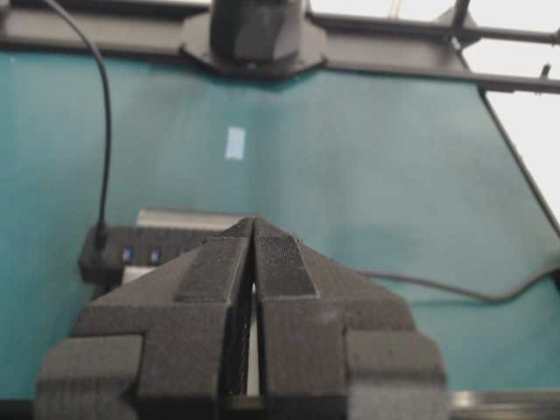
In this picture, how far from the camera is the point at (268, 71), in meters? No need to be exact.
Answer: It's 0.72 m away.
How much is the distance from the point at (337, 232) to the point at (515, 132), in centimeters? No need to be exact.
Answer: About 31 cm apart.
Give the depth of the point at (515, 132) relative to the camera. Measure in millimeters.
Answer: Estimated at 672 mm.
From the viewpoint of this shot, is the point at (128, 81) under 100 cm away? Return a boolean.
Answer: true
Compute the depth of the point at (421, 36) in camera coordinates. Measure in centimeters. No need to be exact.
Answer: That's 86 cm.
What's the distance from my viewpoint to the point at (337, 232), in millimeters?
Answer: Maybe 512 mm.
